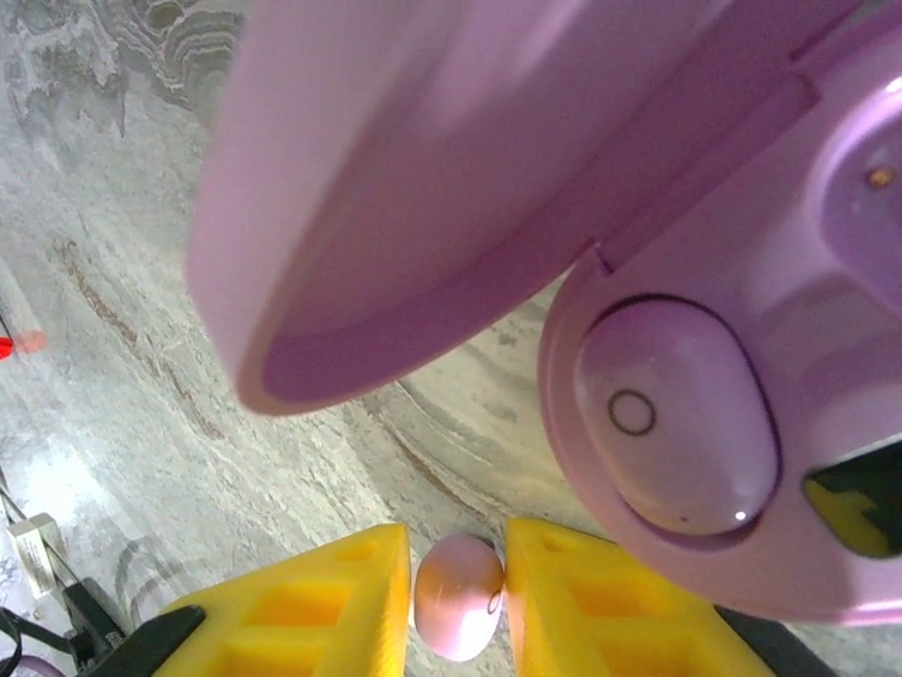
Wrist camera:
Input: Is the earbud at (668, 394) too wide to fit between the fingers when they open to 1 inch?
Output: no
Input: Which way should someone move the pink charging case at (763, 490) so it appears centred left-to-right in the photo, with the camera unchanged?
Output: left
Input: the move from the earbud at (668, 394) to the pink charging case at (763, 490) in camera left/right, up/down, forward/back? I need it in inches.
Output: right 0.3 inches; down 0.3 inches; forward 0.1 inches
